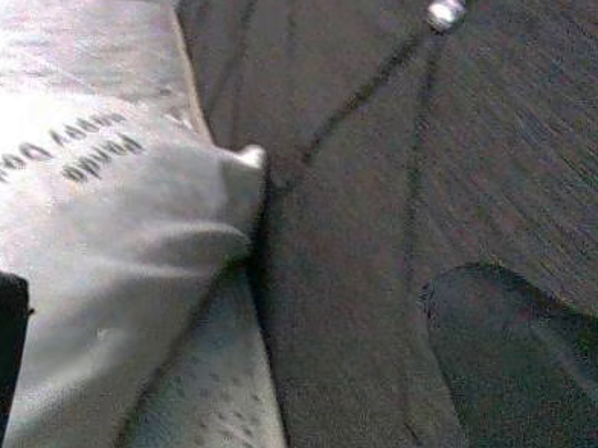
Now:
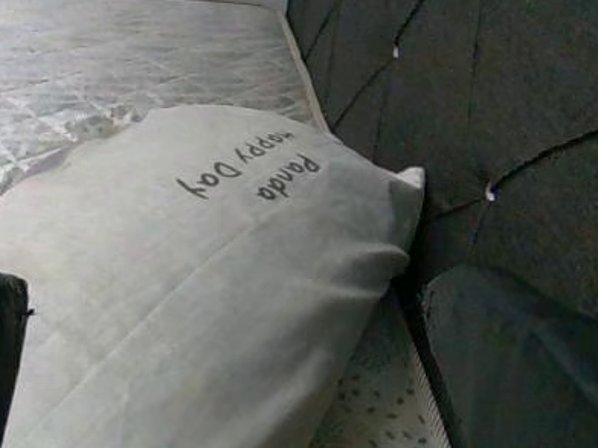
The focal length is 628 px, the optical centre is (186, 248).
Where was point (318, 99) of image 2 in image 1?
[196, 89]
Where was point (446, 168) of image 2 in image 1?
[277, 145]
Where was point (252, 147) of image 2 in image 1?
[73, 130]
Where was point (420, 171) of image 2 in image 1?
[259, 151]
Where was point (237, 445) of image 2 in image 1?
out of view
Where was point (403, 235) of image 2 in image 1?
[240, 215]
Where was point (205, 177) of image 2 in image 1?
[8, 159]
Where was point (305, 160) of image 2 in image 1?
[129, 142]
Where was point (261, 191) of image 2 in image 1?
[68, 172]
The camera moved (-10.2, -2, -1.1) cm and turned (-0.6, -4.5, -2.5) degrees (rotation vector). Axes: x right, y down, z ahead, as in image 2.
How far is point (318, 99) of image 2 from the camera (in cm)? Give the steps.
Same point in image 1: (196, 89)
Lens distortion: small
Corrected for the turn = (196, 89) rotated by (0.6, 4.5, 2.5) degrees = (253, 83)
Shift in x = 253 − 318 = -65 px
Pixels from centre = 253 − 186 = 67 px
Depth = (focal length × move right − pixels from centre × move ahead) ÷ shift = (628 × (-10.2) − 67 × (-1.1)) ÷ (-65) = (-6405.6 − (-73.7)) ÷ (-65) = -6331.9 ÷ (-65) = 97.4 cm
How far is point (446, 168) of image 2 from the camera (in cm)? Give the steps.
Same point in image 1: (277, 145)
Lens distortion: small
Corrected for the turn = (277, 145) rotated by (0.6, 4.5, 2.5) degrees = (333, 142)
Shift in x = 333 − 446 = -113 px
Pixels from centre = 333 − 186 = 147 px
Depth = (focal length × move right − pixels from centre × move ahead) ÷ shift = (628 × (-10.2) − 147 × (-1.1)) ÷ (-113) = (-6405.6 − (-161.7)) ÷ (-113) = -6243.9 ÷ (-113) = 55.3 cm
